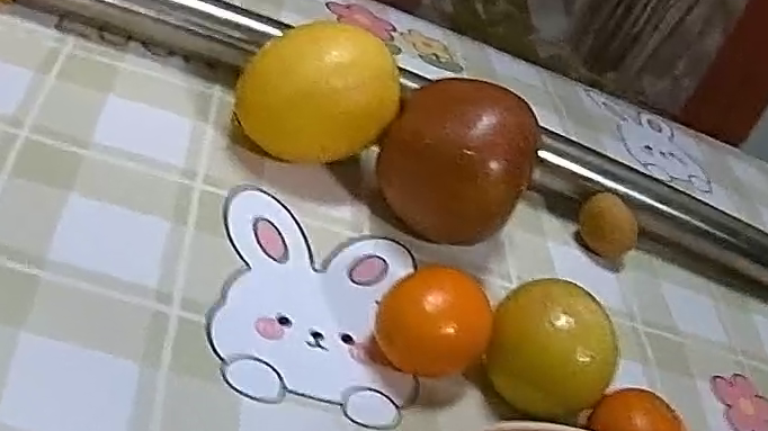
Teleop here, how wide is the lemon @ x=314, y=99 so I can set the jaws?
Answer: 6.0 centimeters
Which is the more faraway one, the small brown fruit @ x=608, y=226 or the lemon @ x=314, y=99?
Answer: the small brown fruit
